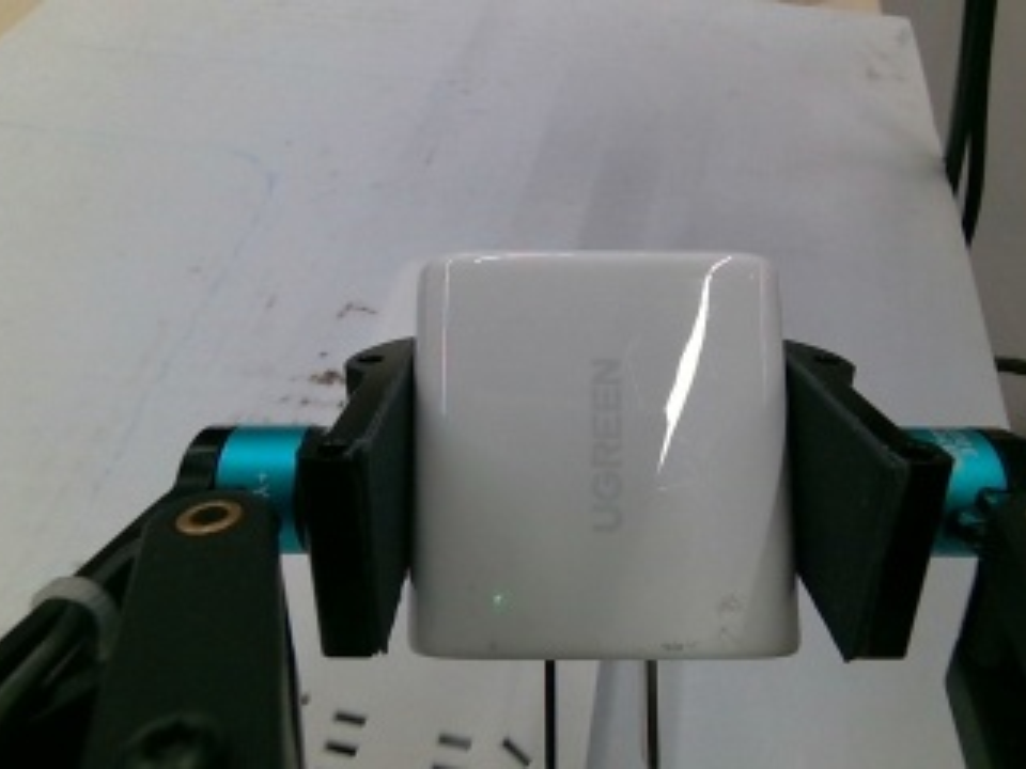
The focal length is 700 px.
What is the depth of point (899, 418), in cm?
24.4
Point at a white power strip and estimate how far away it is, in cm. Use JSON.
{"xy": [408, 712], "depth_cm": 16.2}
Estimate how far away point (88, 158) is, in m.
0.323
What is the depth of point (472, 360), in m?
0.088
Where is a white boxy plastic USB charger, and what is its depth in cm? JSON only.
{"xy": [607, 536], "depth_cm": 8.6}
